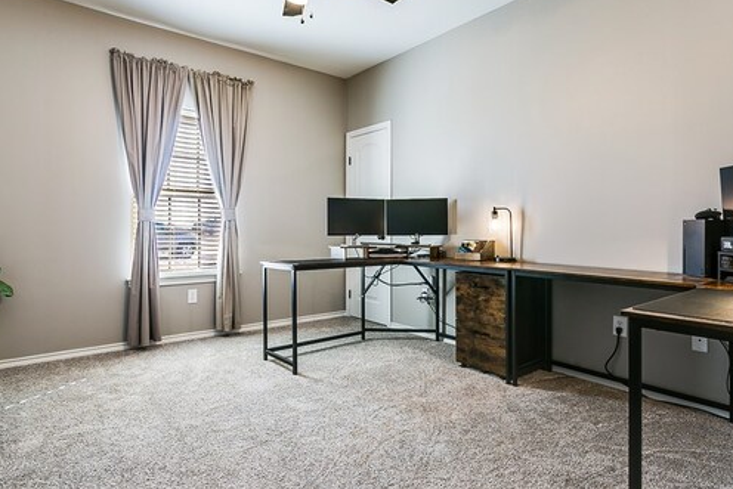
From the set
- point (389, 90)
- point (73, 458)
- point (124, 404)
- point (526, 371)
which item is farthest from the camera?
point (389, 90)

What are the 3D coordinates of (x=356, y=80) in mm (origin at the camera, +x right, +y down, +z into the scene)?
(-119, -1920, 5022)

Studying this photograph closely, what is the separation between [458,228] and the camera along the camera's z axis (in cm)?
398

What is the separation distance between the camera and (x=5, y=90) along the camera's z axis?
10.3ft

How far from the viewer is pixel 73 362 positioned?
333 cm

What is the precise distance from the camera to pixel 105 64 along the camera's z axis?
3544mm

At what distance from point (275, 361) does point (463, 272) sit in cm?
160

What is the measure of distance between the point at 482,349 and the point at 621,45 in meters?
2.23

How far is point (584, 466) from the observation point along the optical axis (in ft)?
6.42

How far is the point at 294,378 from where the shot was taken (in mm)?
3025

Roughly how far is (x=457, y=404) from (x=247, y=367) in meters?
1.57

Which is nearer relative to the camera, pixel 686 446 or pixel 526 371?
pixel 686 446

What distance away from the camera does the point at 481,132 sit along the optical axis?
3.73 metres

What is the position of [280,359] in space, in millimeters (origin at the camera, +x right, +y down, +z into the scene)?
(-661, 869, 3342)

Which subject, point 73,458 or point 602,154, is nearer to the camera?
point 73,458

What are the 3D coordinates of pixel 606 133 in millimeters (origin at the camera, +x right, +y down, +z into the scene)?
(1603, -747, 2950)

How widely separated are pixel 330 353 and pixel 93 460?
1.90 m

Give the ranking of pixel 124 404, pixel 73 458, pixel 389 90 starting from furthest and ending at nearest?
pixel 389 90
pixel 124 404
pixel 73 458

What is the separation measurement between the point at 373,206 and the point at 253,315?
167 cm

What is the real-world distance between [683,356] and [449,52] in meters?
2.95

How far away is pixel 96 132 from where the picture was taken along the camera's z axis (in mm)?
3522

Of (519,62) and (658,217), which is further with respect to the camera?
(519,62)

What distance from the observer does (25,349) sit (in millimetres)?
3279
